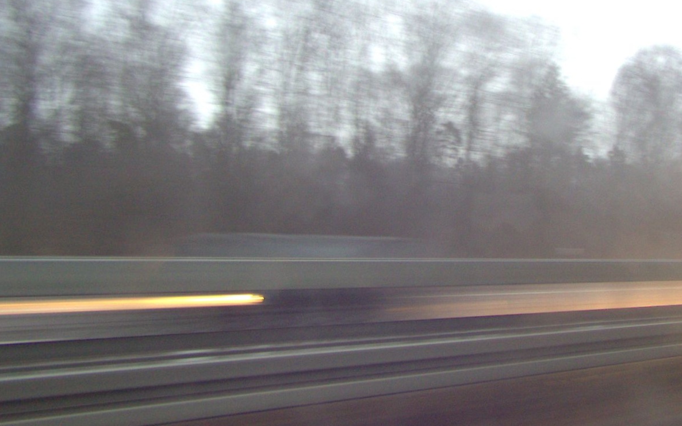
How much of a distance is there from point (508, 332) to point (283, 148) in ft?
178

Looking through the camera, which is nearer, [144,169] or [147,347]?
[147,347]

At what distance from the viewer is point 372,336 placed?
4057mm

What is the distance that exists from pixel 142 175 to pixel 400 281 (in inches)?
1220

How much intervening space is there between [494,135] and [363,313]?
41.3 m

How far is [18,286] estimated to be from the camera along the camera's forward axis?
3.00m

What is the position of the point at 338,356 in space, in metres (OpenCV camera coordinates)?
(-0.01, 0.84, 3.42)

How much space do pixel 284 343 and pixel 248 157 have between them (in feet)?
119

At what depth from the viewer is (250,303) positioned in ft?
11.9

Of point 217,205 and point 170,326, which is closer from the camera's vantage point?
point 170,326

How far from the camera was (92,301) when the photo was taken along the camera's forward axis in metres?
3.14

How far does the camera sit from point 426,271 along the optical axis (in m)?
3.92

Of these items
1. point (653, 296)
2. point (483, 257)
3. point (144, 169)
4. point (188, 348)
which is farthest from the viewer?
point (144, 169)

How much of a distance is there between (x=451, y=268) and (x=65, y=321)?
2.42m

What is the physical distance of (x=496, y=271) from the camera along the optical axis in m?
4.19

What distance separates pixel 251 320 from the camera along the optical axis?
3.74 meters

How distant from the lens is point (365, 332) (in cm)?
422

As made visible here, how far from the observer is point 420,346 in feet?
12.1

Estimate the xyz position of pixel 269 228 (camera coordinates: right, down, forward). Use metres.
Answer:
(-0.44, 0.10, 3.67)

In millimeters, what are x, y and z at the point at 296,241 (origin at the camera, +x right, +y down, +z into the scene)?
(-275, 178, 3664)

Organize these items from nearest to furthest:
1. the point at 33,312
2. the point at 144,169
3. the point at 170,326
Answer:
1. the point at 33,312
2. the point at 170,326
3. the point at 144,169

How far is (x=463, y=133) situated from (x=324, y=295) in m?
48.1

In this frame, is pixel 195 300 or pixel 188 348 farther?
pixel 188 348
